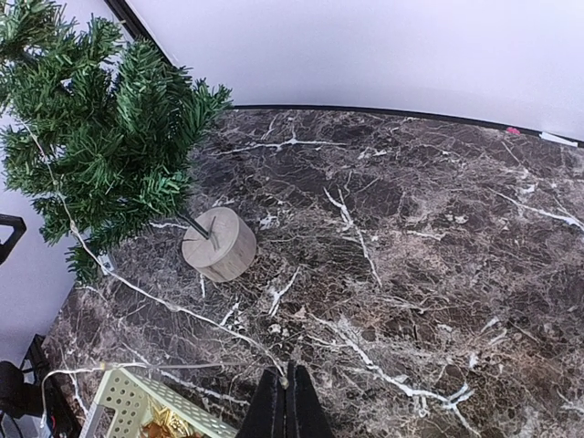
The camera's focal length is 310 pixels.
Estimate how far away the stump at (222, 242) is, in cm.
40.4
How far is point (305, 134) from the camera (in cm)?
52.6
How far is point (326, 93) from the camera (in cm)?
55.3
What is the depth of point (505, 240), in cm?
29.3
